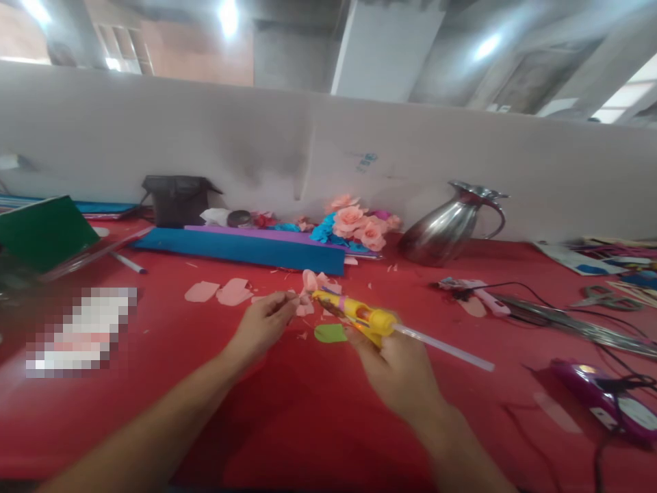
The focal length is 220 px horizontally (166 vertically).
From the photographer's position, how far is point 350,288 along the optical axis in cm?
46.8

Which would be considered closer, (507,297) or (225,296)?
(225,296)

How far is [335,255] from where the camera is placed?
0.50 metres

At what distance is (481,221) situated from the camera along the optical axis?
0.77m

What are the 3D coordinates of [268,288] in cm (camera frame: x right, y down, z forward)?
(-12.2, 11.3, 41.9)

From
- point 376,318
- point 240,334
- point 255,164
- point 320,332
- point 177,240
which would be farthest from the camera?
point 255,164

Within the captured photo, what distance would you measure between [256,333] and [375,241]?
1.187 feet

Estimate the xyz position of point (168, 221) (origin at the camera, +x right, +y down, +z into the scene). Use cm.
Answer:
(-42.6, -9.0, 51.3)

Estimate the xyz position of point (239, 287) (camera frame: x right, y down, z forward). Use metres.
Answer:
(-0.176, 0.109, 0.402)

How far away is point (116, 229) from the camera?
18.94 inches

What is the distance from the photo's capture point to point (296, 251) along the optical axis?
0.48 m

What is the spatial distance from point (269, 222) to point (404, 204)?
393 millimetres

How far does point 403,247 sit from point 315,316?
0.38 meters

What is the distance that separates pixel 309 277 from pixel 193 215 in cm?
42.7

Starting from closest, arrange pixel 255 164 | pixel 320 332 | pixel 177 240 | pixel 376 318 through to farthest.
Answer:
pixel 376 318 → pixel 320 332 → pixel 177 240 → pixel 255 164

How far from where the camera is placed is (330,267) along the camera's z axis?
495 millimetres

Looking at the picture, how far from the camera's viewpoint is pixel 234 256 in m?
0.47

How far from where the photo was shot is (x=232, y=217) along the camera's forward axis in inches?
22.92

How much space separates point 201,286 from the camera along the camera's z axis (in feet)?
1.26

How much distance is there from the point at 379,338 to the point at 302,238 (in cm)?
38.1

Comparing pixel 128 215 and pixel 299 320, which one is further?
pixel 128 215

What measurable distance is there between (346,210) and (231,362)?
1.465 ft

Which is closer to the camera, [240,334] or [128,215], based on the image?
[240,334]
